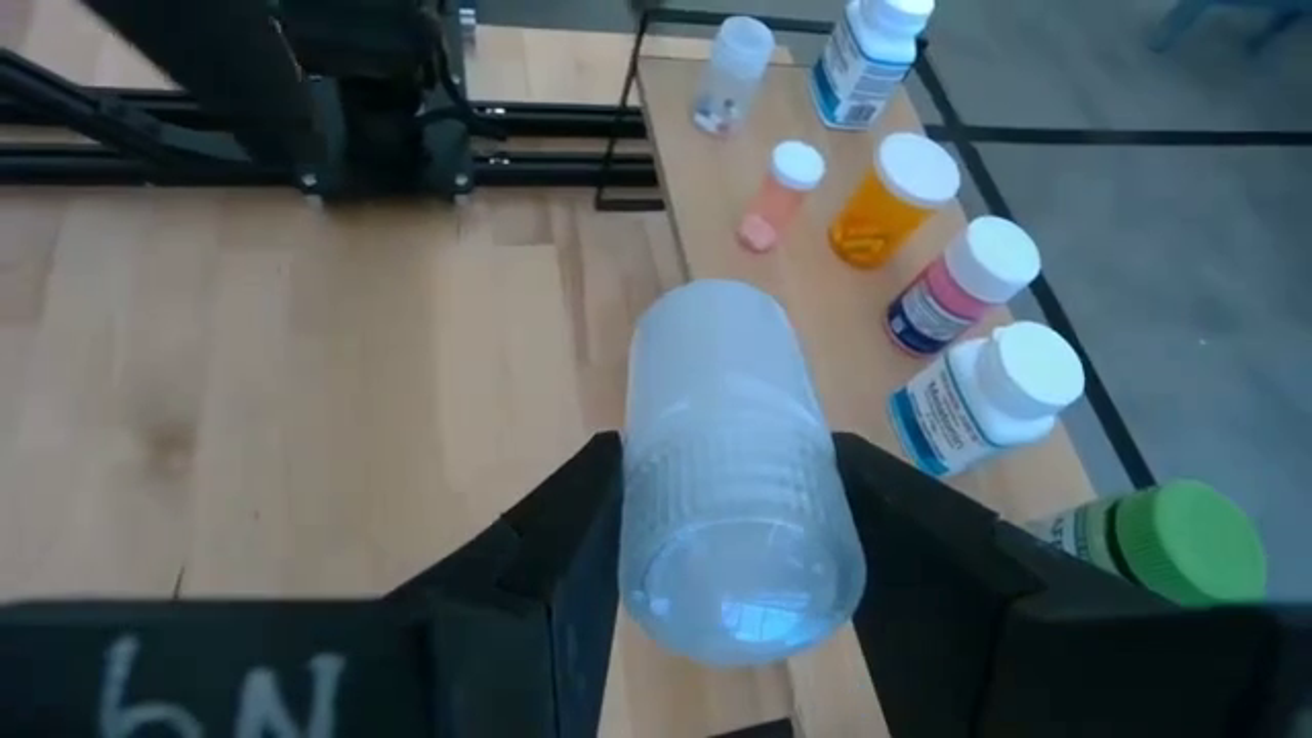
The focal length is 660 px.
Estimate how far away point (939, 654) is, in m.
0.068
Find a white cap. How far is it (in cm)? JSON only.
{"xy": [917, 171], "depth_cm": 33.3}
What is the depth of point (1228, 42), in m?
2.658
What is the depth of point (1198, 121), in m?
2.307
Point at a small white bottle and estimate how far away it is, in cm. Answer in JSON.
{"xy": [745, 39], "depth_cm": 36.9}
